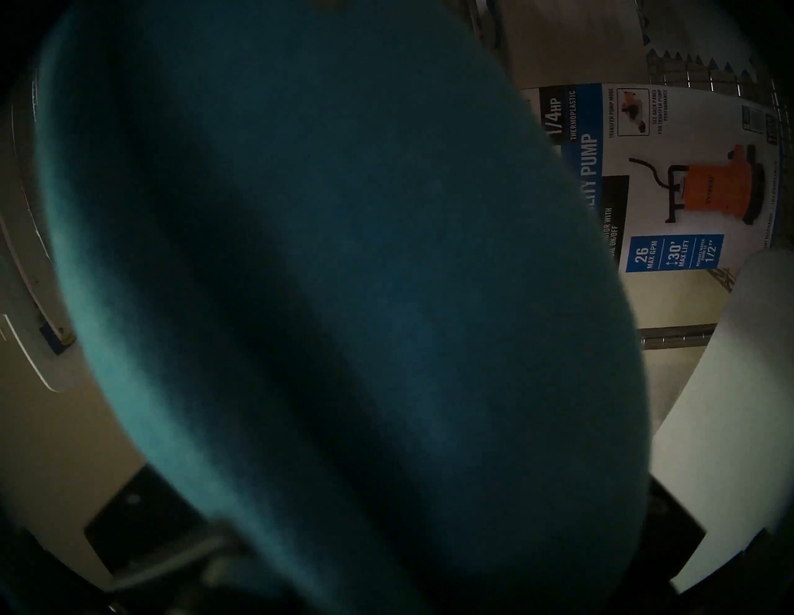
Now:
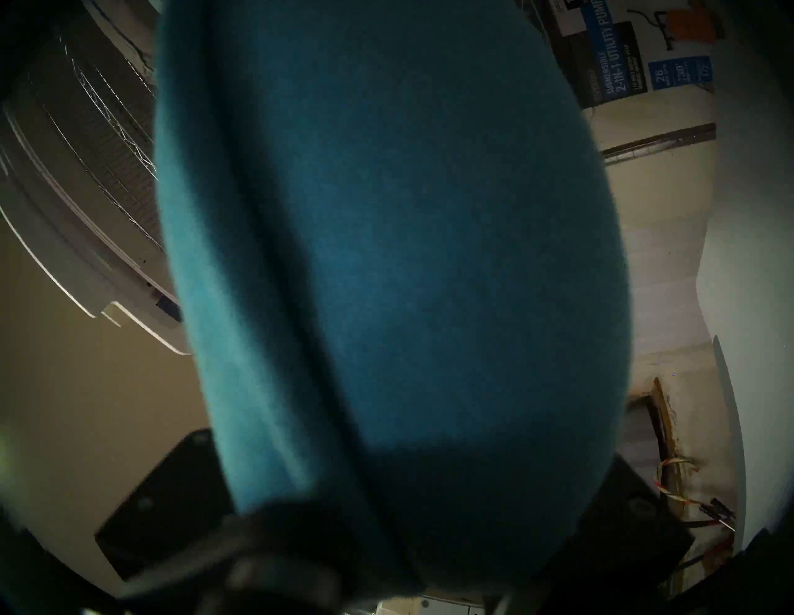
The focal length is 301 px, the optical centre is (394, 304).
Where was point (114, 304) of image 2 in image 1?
[5, 317]
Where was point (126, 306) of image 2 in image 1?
[13, 323]
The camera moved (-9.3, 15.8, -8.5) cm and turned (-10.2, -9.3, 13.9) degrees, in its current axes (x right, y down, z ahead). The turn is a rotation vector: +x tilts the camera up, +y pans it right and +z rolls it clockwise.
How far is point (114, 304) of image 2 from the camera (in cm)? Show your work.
Match in image 1: (5, 317)
Lens distortion: too large to triangulate
Estimated depth ≈ 70.8 cm
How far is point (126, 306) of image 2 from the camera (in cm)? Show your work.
Match in image 1: (13, 323)
Lens distortion: too large to triangulate
Estimated depth ≈ 73.4 cm
